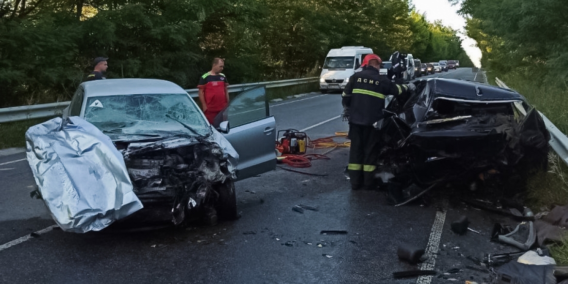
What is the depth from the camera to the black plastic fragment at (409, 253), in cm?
500.4
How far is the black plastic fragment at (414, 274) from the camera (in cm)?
471.9
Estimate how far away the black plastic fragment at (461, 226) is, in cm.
594.9
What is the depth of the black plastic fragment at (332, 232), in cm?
594.5
